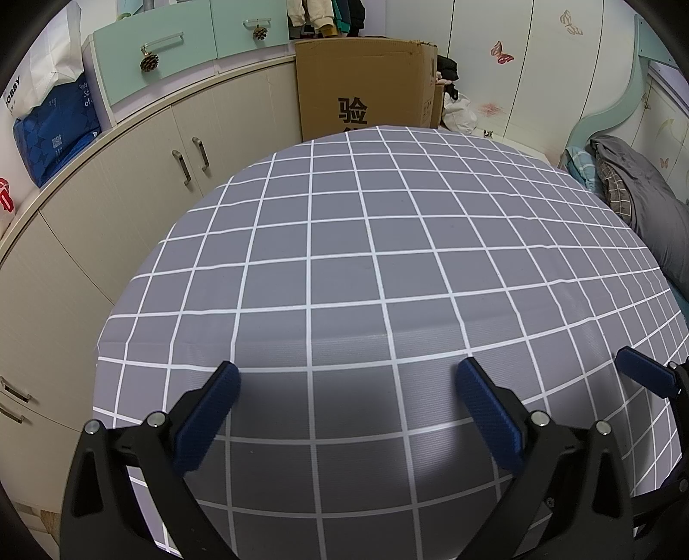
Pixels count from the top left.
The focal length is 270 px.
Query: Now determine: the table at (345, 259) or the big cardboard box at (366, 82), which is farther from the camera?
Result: big cardboard box
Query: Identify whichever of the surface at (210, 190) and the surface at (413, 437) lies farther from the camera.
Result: surface at (210, 190)
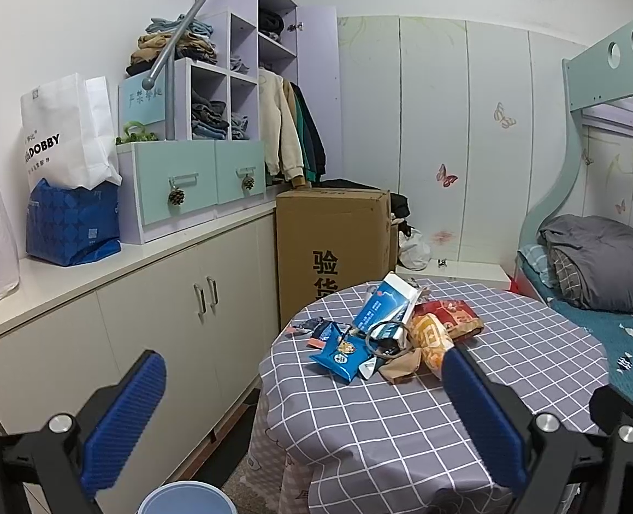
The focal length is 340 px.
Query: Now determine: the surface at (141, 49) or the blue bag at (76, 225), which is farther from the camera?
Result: surface at (141, 49)
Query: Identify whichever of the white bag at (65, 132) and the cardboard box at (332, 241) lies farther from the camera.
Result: cardboard box
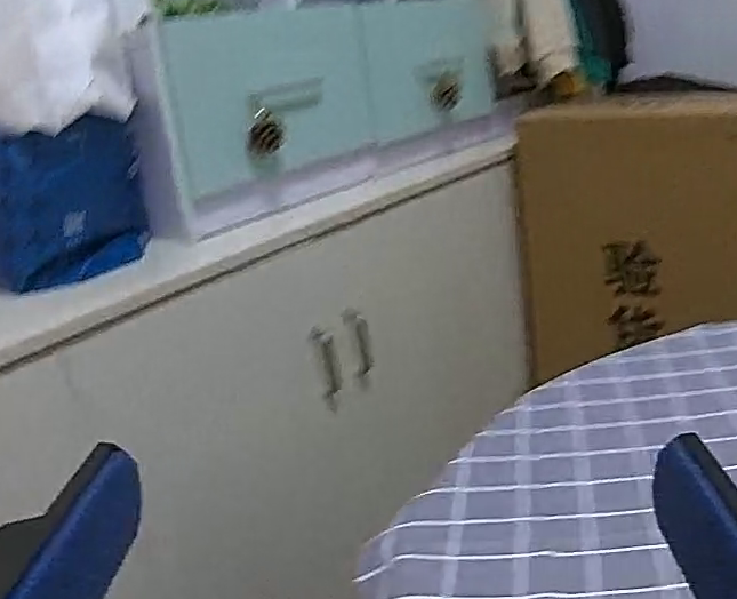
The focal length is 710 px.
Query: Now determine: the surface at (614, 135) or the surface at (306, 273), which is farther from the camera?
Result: surface at (614, 135)
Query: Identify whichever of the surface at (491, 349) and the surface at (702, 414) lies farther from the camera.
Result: surface at (491, 349)
